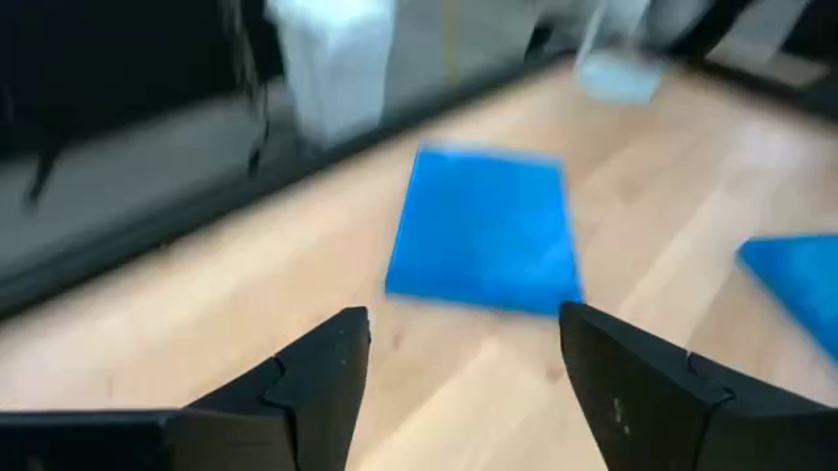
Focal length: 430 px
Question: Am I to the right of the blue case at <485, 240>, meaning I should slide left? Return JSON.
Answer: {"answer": false}

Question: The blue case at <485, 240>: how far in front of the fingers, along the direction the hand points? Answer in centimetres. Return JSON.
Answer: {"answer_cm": 20.9}

